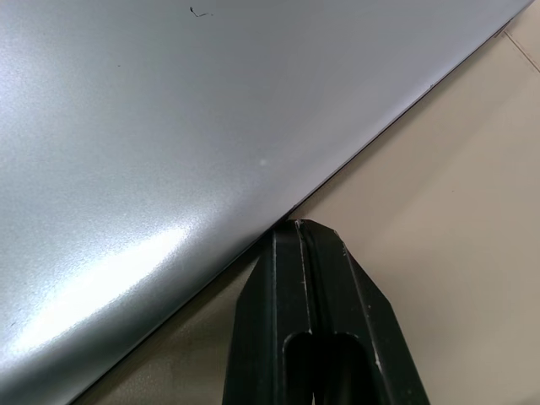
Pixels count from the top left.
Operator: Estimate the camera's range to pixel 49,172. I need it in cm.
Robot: 7.8
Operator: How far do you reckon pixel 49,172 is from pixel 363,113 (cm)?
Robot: 8.3
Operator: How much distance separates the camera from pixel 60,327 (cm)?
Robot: 7.1
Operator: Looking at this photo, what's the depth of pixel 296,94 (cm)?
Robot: 9.3
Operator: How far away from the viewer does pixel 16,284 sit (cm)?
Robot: 7.2
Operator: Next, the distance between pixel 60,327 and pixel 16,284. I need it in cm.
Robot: 1.4
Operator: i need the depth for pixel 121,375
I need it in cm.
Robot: 8.1
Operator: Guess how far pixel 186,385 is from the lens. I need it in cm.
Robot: 8.4
